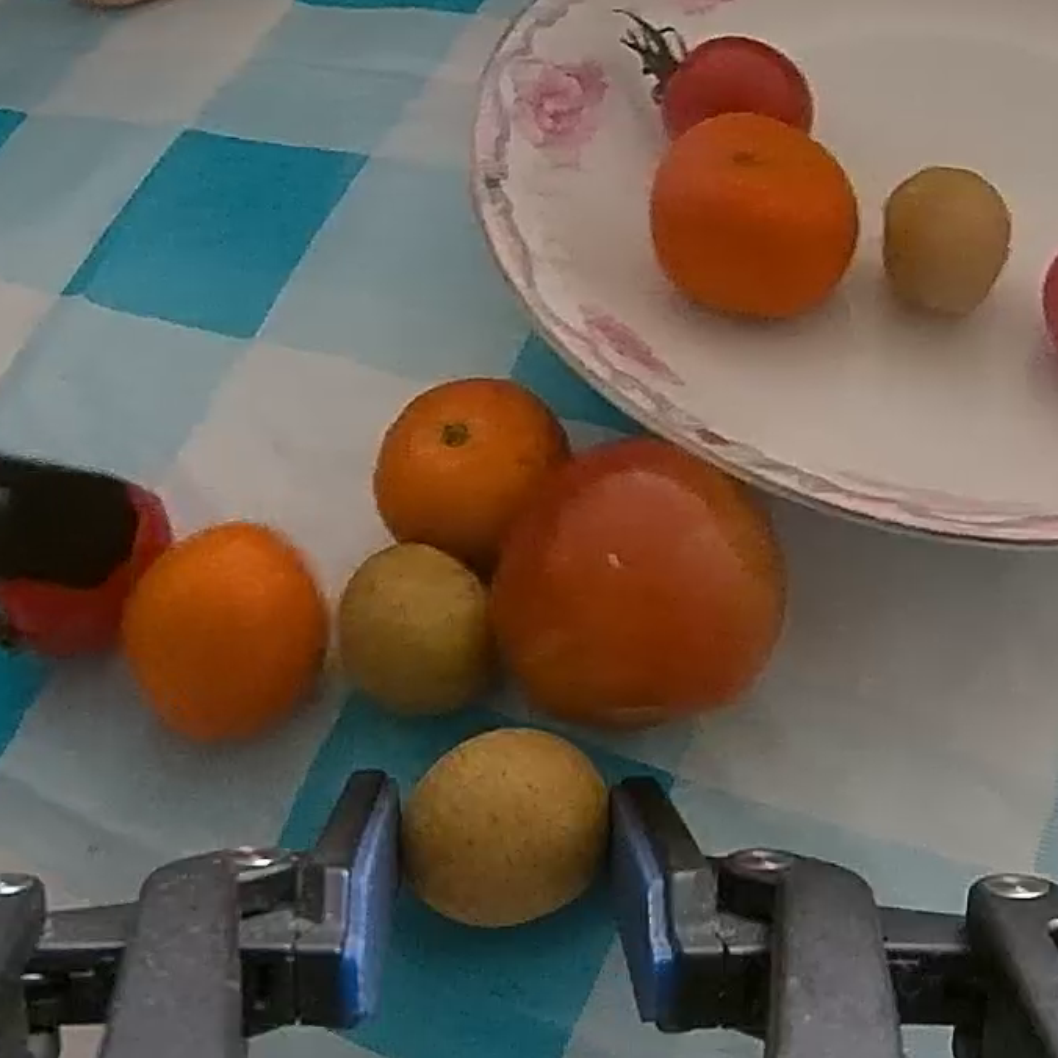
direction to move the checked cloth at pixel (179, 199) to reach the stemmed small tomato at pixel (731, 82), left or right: right
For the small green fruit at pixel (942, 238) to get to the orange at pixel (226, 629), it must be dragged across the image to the left.
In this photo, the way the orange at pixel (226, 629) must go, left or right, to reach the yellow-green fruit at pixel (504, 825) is right.
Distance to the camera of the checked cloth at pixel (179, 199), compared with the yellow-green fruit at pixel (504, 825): farther.
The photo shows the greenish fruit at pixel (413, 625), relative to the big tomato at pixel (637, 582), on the left.
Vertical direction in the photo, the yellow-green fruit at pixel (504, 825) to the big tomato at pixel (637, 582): up.
